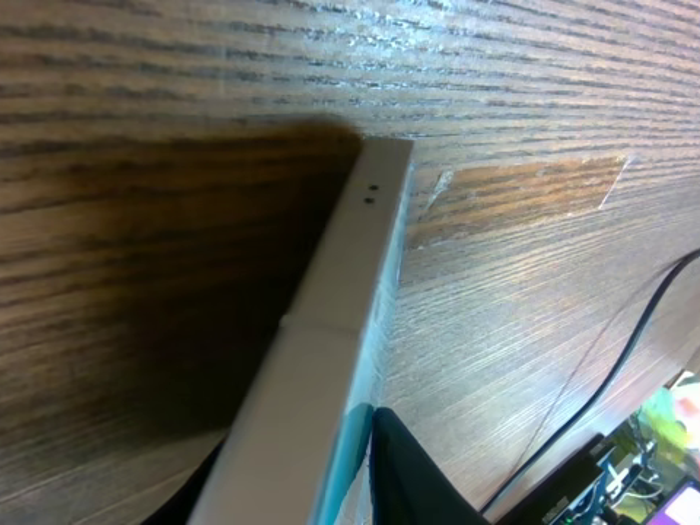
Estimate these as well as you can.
which nearer pixel column 382, row 414 or pixel column 153, row 311	pixel column 153, row 311
pixel column 568, row 263 camera distance (cm)	16.5
distance camera to pixel column 165, row 499 (cm)	9.3
shallower of pixel column 589, row 359 and pixel column 340, row 107	pixel column 340, row 107
measured depth of pixel column 686, row 165 (cm)	19.0
pixel column 686, row 165 ↔ pixel column 153, row 311 distance (cm)	20.6
